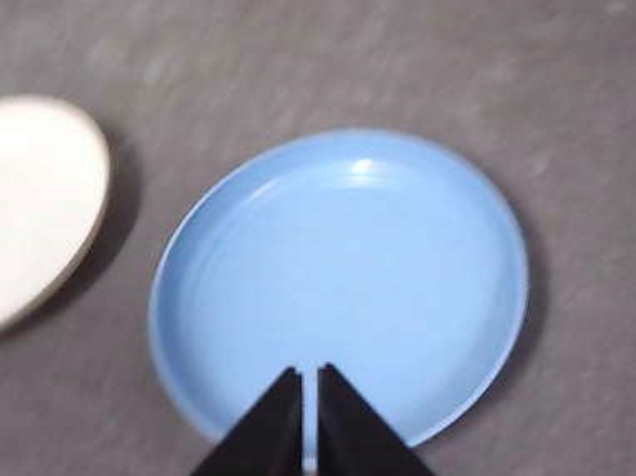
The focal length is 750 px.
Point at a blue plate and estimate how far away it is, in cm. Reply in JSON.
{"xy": [357, 250], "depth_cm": 42.2}
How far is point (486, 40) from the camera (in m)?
0.50
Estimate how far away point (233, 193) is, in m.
0.45
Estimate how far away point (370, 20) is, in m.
0.54
